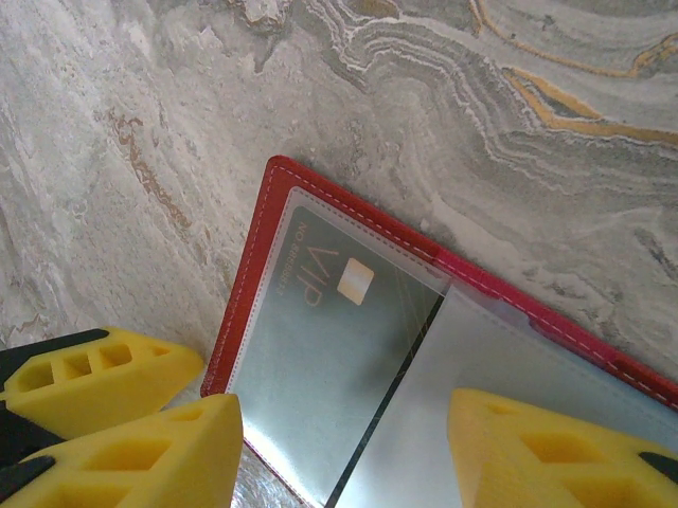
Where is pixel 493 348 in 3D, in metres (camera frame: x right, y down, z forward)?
(0.035, 0.021, 0.094)

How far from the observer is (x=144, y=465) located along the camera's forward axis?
74mm

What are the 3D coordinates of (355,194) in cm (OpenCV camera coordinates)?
(0.4, -1.7, 11.6)

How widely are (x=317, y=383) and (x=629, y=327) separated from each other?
8.2cm

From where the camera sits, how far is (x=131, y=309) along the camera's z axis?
20.3 cm

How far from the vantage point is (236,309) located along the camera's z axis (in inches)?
5.67

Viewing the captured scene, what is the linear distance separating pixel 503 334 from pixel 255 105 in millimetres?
100

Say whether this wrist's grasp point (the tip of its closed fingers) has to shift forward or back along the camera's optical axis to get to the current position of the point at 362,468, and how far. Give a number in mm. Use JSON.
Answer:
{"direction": "forward", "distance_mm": 27}

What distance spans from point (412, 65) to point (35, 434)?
17.0 cm

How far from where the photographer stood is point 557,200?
0.087 m

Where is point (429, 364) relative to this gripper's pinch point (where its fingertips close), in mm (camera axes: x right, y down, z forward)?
(21, -8, 9)

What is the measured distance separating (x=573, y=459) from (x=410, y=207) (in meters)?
0.064

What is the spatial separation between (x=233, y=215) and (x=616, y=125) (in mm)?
115

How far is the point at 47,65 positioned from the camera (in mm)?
211

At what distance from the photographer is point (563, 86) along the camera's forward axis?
0.273 feet

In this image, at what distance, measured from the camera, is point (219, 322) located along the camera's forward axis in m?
0.163

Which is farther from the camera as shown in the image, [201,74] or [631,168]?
[201,74]

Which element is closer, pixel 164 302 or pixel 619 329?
pixel 619 329

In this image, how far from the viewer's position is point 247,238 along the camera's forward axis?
0.445 ft

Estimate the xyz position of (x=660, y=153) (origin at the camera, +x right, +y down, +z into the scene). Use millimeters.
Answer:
(59, -19, 76)

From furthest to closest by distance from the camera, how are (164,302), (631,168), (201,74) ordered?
(164,302), (201,74), (631,168)

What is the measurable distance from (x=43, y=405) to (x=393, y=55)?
155 millimetres

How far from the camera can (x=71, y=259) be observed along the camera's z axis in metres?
0.235

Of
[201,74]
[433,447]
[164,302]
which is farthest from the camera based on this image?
[164,302]

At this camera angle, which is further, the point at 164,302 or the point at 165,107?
the point at 164,302

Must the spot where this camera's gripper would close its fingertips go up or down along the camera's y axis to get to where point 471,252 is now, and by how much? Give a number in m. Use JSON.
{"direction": "up", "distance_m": 0.036}

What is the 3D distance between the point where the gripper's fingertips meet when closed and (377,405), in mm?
22
